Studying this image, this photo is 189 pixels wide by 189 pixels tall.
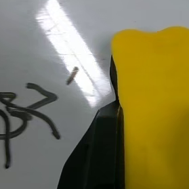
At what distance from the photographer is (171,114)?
3.27 inches

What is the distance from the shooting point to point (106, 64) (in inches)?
4.41

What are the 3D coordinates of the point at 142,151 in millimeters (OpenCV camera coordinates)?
(14, 17, 80)

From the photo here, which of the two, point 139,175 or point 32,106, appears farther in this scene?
point 32,106

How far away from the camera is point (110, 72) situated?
0.11 metres

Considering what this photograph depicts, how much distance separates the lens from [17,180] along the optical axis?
10.2 cm

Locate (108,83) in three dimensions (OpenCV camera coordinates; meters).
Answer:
(0.006, -0.005, 0.111)

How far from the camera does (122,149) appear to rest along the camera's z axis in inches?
3.00

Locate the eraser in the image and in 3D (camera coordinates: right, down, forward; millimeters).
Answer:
(157,127), at (20, 10, 82)

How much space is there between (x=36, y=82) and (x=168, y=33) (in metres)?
0.06

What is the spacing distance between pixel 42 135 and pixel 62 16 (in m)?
0.05

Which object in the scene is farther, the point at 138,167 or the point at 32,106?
the point at 32,106

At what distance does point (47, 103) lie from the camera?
108 mm

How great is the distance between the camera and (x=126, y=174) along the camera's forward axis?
0.08 metres

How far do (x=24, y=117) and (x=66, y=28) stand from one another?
4.0cm

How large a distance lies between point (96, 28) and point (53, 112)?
0.131ft

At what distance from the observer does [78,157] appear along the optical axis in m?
0.07

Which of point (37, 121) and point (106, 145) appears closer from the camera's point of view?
point (106, 145)
